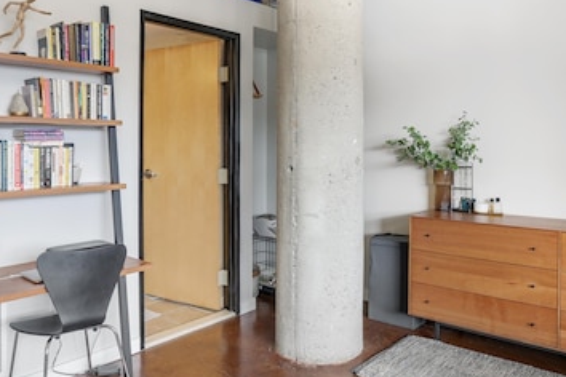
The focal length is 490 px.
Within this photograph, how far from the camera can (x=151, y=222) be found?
436cm

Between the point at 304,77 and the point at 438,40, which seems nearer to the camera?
the point at 304,77

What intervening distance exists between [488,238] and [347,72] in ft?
4.39

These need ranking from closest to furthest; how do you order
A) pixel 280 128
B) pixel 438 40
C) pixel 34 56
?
pixel 34 56 → pixel 280 128 → pixel 438 40

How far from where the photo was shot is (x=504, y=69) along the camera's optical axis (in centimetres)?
335

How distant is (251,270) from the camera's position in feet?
13.1

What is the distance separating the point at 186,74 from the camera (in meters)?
4.01

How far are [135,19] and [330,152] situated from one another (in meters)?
1.51

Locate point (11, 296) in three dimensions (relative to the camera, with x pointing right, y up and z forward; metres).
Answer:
(-1.21, -0.48, 2.21)

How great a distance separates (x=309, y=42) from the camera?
112 inches

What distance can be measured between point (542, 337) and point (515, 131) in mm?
1340

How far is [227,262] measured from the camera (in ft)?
12.8

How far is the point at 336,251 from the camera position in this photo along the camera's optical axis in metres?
2.98

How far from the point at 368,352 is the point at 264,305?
1.16 metres

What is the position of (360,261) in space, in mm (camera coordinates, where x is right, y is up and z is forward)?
(484, -446, 3087)

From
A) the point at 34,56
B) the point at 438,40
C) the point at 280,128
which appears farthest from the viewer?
the point at 438,40

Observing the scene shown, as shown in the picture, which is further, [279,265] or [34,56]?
[279,265]

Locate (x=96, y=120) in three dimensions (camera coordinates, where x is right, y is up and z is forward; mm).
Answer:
(-1032, 382, 2665)

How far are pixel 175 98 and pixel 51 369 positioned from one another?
225cm

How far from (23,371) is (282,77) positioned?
2209mm

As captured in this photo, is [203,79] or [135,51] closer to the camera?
[135,51]

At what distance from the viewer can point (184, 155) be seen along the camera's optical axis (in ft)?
13.4

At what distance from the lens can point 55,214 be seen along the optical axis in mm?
2809
